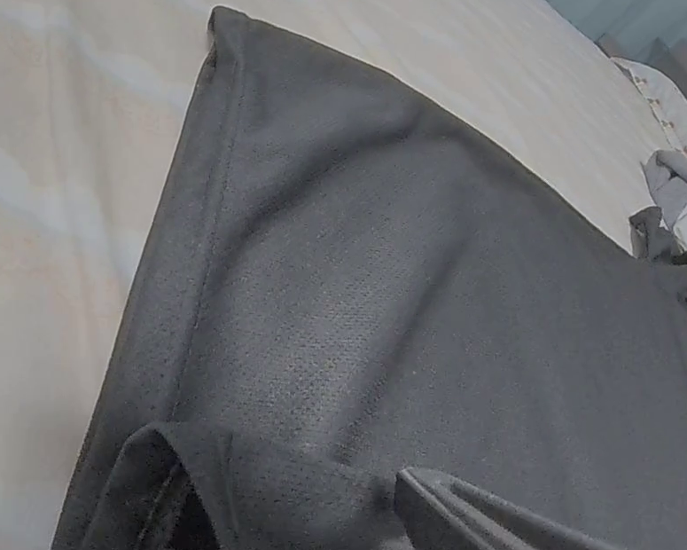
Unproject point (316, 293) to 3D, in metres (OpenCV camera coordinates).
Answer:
(-0.009, 0.006, 0.148)

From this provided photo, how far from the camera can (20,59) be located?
125mm

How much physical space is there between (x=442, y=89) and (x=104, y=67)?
234 millimetres

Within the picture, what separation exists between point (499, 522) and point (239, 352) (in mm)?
75

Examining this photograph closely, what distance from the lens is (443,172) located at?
0.234m

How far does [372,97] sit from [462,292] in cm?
10.1

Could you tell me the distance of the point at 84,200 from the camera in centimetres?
11.9

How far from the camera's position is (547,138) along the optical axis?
40.7 cm

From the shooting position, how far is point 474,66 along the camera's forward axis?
0.386 meters

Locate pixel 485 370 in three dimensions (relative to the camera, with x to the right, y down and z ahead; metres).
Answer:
(0.057, 0.037, 0.188)

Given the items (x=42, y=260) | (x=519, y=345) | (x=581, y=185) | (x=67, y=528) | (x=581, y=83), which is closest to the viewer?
(x=67, y=528)

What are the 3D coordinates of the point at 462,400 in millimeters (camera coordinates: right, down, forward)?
(44, 45, 171)

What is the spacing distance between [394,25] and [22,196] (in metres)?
0.305

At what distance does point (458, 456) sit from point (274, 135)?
0.132m

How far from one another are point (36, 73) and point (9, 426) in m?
0.121

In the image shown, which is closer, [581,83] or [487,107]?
[487,107]

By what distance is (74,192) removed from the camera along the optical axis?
0.389 ft

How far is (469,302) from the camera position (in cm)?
20.0

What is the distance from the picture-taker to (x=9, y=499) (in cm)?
7.7

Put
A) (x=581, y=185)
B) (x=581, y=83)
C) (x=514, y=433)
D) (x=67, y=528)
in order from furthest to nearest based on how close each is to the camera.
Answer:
(x=581, y=83) > (x=581, y=185) > (x=514, y=433) > (x=67, y=528)

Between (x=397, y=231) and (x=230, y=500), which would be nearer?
(x=230, y=500)

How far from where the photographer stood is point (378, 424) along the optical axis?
140 millimetres

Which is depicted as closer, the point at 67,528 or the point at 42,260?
the point at 67,528
